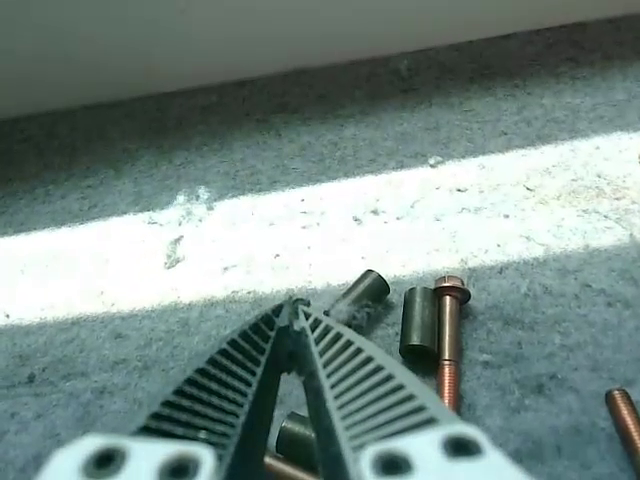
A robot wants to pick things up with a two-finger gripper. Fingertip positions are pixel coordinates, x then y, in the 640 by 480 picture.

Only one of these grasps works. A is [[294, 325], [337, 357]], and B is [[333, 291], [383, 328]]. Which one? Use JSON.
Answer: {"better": "B", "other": "misses"}

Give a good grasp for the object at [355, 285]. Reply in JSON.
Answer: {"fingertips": [[312, 342], [399, 273]]}

